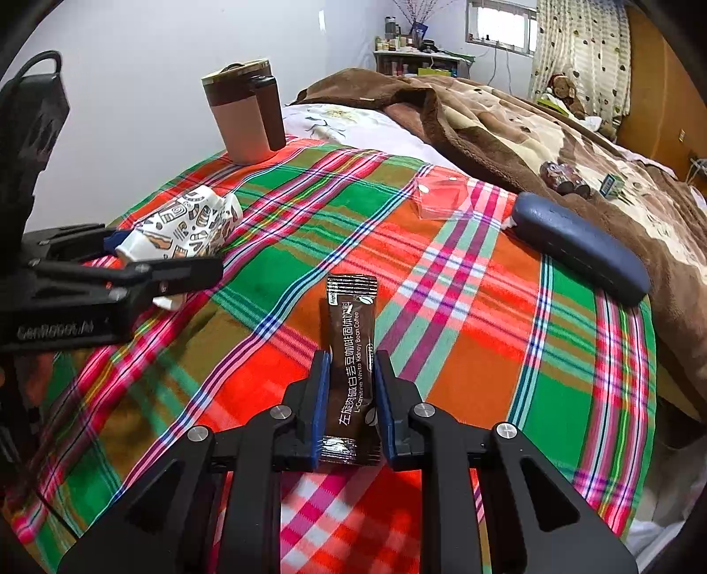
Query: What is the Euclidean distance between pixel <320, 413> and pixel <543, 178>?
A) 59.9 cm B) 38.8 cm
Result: A
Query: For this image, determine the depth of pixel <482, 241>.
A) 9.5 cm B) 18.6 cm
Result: B
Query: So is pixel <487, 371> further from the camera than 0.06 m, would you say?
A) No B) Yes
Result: B
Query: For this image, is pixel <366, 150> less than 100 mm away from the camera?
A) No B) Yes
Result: A
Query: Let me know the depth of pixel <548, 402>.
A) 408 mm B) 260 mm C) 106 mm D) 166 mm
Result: C
